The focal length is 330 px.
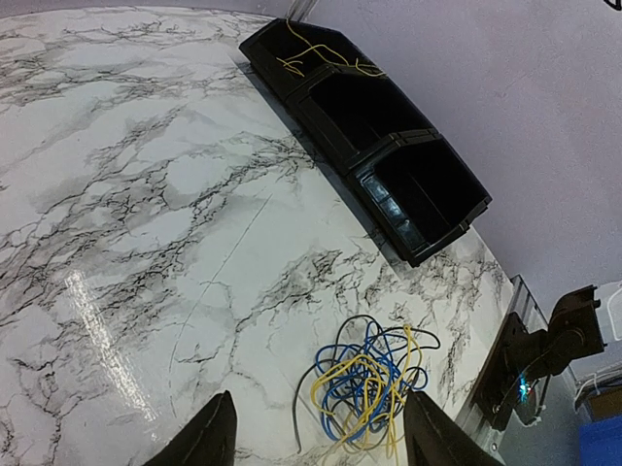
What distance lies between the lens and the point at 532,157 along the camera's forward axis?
1.491ft

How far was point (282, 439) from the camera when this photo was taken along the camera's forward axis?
19.8 cm

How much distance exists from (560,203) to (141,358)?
23.59 inches

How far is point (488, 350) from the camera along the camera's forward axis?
365mm

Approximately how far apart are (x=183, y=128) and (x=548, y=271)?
0.61 meters

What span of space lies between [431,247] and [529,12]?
441 millimetres

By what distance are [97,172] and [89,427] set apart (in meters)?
0.19

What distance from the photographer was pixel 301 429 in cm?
20.9

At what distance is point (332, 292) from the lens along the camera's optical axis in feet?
0.95

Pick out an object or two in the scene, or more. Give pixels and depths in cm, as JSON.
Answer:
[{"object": "black bin", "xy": [389, 205], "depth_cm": 33.4}]

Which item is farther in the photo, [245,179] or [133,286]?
[245,179]

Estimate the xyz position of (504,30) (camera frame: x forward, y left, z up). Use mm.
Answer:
(405, -310, 345)

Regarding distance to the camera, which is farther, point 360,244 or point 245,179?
point 360,244

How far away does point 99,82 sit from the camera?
26.8 cm

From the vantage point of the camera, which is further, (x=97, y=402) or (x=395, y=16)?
(x=395, y=16)

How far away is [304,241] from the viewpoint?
0.994 ft

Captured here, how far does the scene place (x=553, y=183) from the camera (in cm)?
44.3

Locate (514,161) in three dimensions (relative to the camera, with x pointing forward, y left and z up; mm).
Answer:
(476, -334, 132)
